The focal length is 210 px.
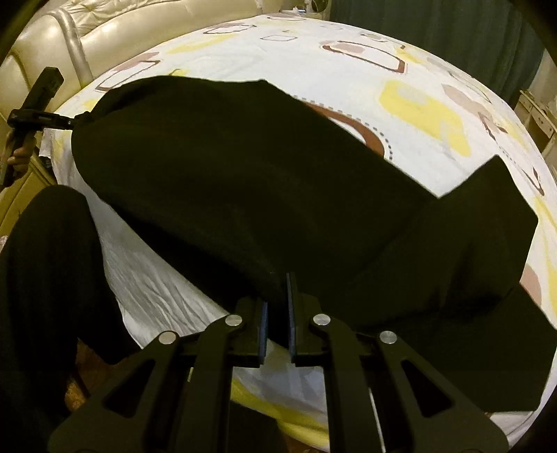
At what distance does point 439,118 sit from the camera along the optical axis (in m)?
0.262

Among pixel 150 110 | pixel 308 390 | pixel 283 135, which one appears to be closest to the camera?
pixel 308 390

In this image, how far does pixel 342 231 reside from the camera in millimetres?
140

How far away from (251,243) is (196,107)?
194 millimetres

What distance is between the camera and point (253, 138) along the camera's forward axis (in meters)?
0.184

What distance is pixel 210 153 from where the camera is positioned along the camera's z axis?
6.76 inches

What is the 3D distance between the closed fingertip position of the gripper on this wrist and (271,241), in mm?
27

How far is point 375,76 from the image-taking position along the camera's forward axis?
0.329 m

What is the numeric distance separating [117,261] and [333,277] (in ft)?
0.548

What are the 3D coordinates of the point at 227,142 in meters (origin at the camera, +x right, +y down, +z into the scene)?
(-0.046, -0.074, 0.180)

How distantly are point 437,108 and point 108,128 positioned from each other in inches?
22.02

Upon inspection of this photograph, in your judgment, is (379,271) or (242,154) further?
(242,154)

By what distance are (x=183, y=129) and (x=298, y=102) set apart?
129mm

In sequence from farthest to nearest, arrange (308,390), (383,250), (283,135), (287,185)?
(283,135)
(287,185)
(383,250)
(308,390)

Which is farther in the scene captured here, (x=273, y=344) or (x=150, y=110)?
(x=150, y=110)

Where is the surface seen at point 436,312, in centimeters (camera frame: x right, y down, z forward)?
(11.3, 6.3, 11.2)

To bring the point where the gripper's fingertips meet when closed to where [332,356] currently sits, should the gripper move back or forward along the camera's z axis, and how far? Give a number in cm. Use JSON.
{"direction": "back", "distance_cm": 7.3}

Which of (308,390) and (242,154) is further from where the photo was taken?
(242,154)

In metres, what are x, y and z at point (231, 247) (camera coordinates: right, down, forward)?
(-0.028, 0.014, 0.124)

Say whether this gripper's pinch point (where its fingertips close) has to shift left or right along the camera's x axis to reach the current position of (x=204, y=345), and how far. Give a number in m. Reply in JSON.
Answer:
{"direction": "left", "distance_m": 0.026}

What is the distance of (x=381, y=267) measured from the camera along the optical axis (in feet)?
0.421

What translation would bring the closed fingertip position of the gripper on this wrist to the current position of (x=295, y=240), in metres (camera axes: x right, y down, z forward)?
(0.010, -0.026, 0.005)

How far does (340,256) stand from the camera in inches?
5.20

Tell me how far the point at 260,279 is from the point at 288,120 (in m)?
0.160

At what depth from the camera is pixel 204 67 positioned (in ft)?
1.195

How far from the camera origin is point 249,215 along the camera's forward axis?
14.0 cm

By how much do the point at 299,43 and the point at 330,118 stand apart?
0.454m
